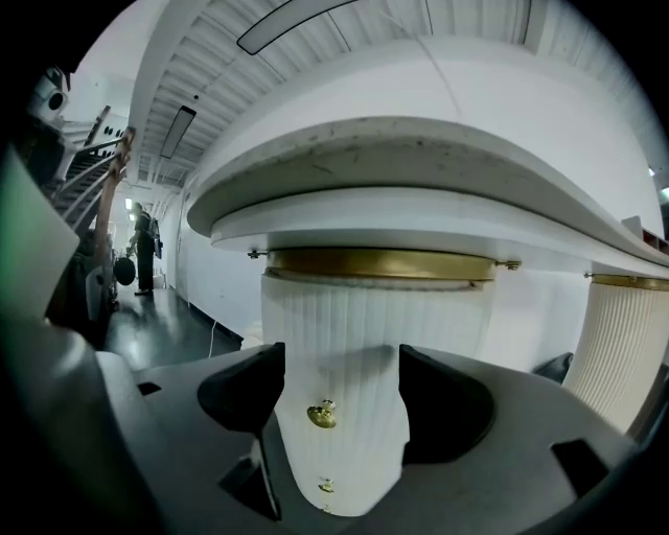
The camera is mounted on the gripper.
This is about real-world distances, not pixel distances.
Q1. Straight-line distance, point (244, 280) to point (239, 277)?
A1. 6 centimetres

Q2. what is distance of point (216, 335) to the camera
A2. 118 centimetres

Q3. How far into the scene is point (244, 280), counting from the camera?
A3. 108 centimetres

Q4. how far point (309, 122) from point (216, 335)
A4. 188 centimetres

